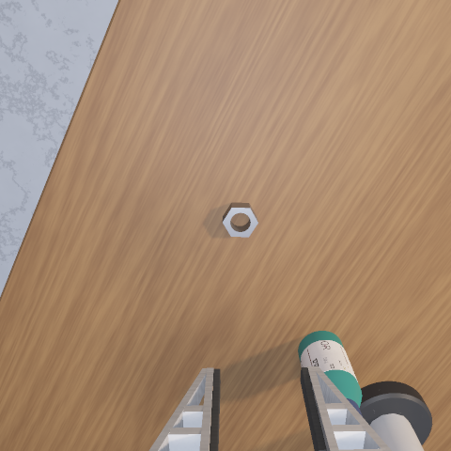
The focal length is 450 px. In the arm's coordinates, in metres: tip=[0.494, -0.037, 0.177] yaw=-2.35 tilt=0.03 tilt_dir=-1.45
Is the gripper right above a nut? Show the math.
Nut: at (241, 229)
Spot straight below the gripper: (240, 197)
Gap right in the image: about 0.001 m
Gap up in the image: about -0.025 m
Image right, in the arm's axes = (cos(yaw), sin(yaw)) = (cos(-2.35), sin(-2.35)) = (-0.703, -0.711)
Image up, in the arm's axes = (-sin(yaw), cos(yaw)) = (0.711, -0.703)
Move = gap right * image right + gap up * image up = 0.001 * (-0.703, -0.711) + (-0.025) * (0.711, -0.703) = (-0.018, 0.017) m
Goal = tip + move = (0.494, -0.037) + (-0.018, 0.017) = (0.476, -0.020) m
Length of the move = sqrt((-0.018)^2 + 0.017^2) = 0.025 m
Lined up (within 0.02 m)? 0.025 >= 0.02, so no
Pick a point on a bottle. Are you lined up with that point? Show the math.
Bottle: at (332, 363)
Spot straight below the gripper: (240, 197)
Gap right in the image: about 0.076 m
Gap up in the image: about -0.133 m
Image right, in the arm's axes = (cos(yaw), sin(yaw)) = (cos(-2.35), sin(-2.35)) = (-0.703, -0.711)
Image up, in the arm's axes = (-sin(yaw), cos(yaw)) = (0.711, -0.703)
Move = gap right * image right + gap up * image up = 0.076 * (-0.703, -0.711) + (-0.133) * (0.711, -0.703) = (-0.148, 0.039) m
Goal = tip + move = (0.494, -0.037) + (-0.148, 0.039) = (0.346, 0.002) m
Length of the move = sqrt((-0.148)^2 + 0.039^2) = 0.153 m
Lined up (within 0.02 m)? 0.153 >= 0.02, so no
